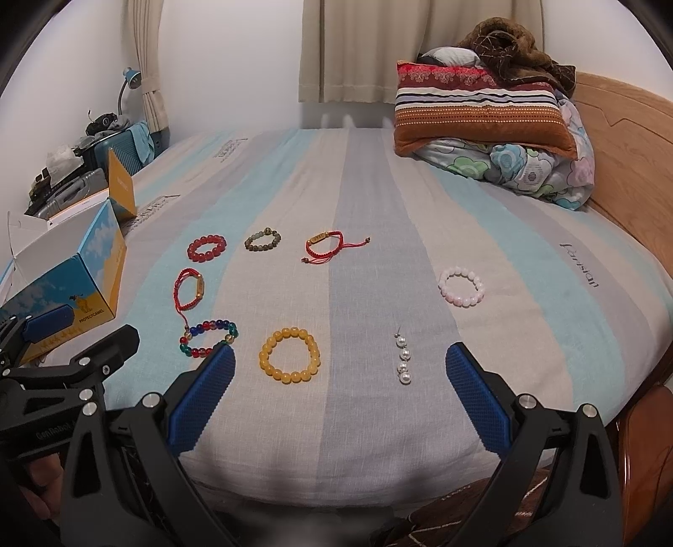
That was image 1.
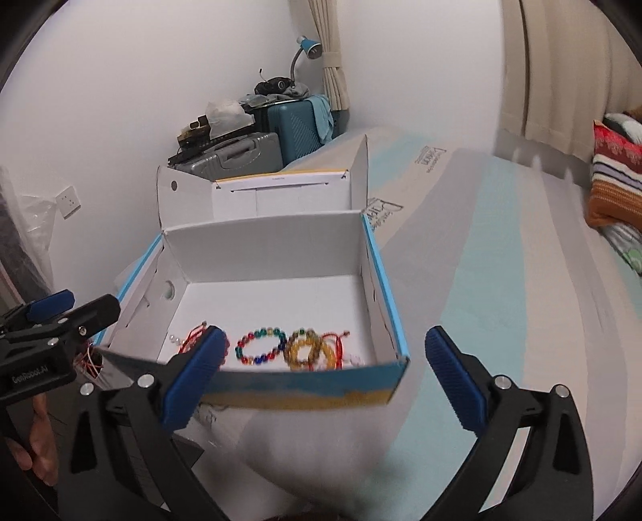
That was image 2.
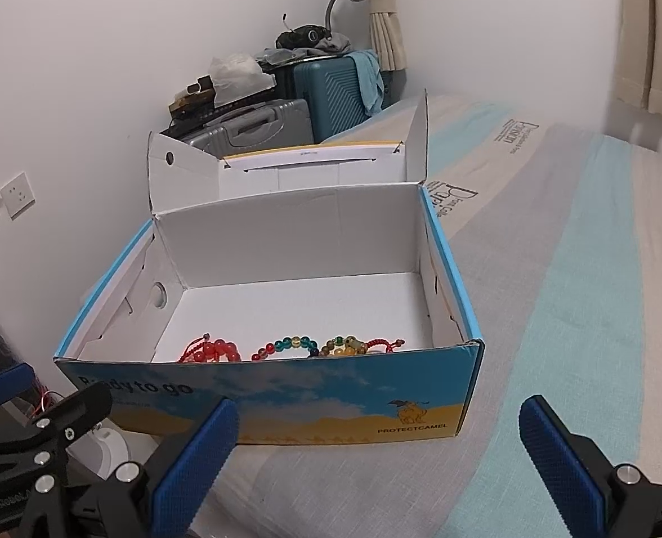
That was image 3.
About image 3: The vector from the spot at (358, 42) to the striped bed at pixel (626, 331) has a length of 1382 millimeters.
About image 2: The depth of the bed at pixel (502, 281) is 377 millimeters.
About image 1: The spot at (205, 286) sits 327 millimeters from the camera.
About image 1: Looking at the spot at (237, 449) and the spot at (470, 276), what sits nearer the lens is the spot at (237, 449).
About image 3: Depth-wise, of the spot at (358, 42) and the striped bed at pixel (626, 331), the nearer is the striped bed at pixel (626, 331).
